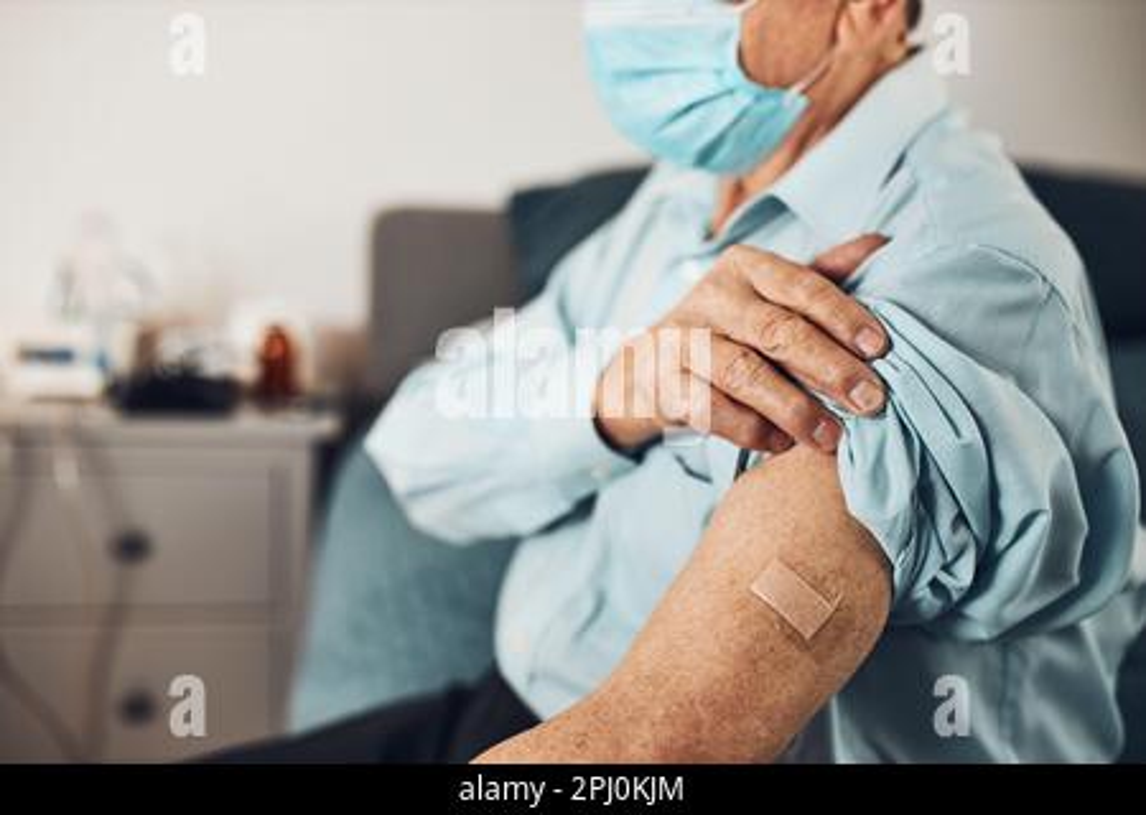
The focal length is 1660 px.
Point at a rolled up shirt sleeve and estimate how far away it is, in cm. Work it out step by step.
Pixel: (994, 480)
Opposite edges: (953, 332), (1032, 630)
Size in pixels = √((1032 − 953)² + (630 − 332)²) = 308 px
Physical size ≈ 19.3 cm
Distance = focal length × physical size ÷ size in pixels = 1660 × 19.3 ÷ 308 = 104.0 cm
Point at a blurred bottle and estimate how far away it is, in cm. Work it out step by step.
Pixel: (276, 370)
Opposite edges: (276, 406), (278, 327)
Size in pixels = √((278 − 276)² + (406 − 327)²) = 79 px
Physical size ≈ 8.2 cm
Distance = focal length × physical size ÷ size in pixels = 1660 × 8.2 ÷ 79 = 172.3 cm
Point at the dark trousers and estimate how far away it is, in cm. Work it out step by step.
Pixel: (408, 732)
Opposite edges: (210, 760), (528, 709)
Size in pixels = √((528 − 210)² + (760 − 709)²) = 322 px
Physical size ≈ 26.6 cm
Distance = focal length × physical size ÷ size in pixels = 1660 × 26.6 ÷ 322 = 137.1 cm
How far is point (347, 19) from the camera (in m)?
1.498
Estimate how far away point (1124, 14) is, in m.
1.214
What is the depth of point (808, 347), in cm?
102.9
